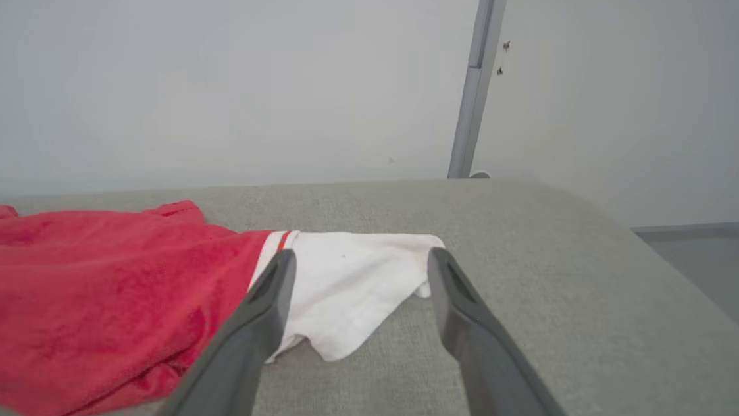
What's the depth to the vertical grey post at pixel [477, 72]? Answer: 50.6 cm.
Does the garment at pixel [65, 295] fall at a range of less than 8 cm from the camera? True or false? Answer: False.
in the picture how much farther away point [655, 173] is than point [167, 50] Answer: 32.5 cm.
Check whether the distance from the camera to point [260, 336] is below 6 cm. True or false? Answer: False.
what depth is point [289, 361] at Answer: 18.0 cm.
